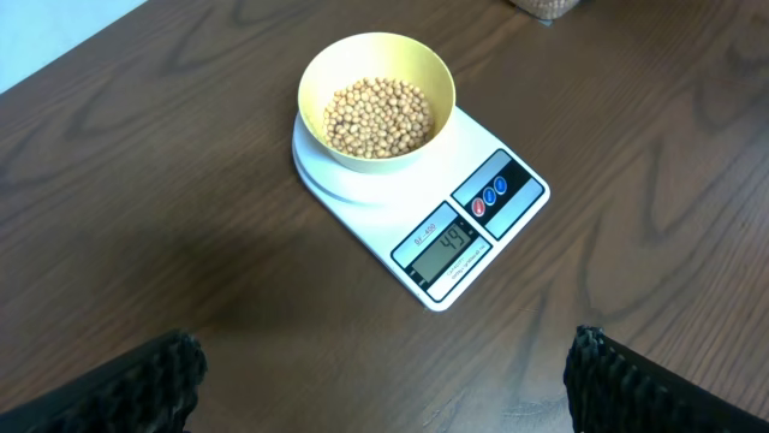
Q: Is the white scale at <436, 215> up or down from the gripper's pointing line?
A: Down
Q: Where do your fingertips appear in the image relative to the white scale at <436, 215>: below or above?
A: Below
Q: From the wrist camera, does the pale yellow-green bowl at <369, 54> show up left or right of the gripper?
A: Left
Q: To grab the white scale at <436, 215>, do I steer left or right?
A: Right
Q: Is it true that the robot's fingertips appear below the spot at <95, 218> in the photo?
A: Yes
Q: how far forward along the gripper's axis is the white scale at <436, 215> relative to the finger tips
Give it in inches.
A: About 8.6 inches
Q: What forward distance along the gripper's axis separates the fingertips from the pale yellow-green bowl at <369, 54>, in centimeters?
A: About 28.1 centimeters
